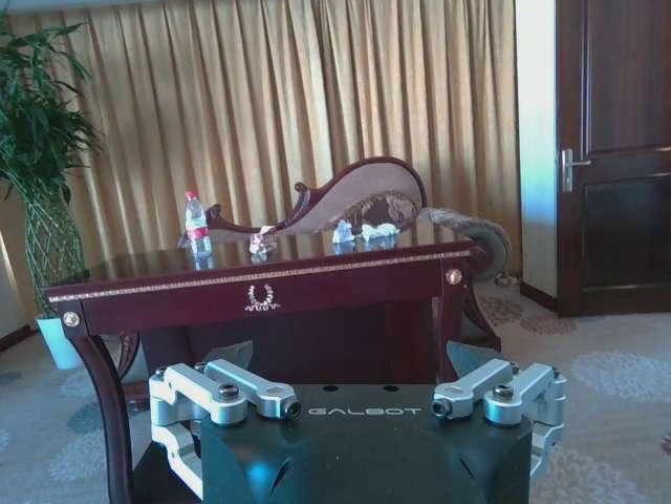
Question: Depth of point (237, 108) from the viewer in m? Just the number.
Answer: 3.06

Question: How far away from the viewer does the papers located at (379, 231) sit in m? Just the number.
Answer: 1.27

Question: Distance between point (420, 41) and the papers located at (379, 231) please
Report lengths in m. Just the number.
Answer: 2.39

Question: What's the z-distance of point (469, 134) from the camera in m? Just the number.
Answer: 3.16

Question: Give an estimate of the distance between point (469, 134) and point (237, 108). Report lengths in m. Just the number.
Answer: 1.78

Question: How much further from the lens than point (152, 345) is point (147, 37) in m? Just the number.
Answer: 1.37

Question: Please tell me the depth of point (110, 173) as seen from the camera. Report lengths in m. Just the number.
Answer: 3.11

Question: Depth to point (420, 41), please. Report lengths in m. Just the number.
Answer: 3.04

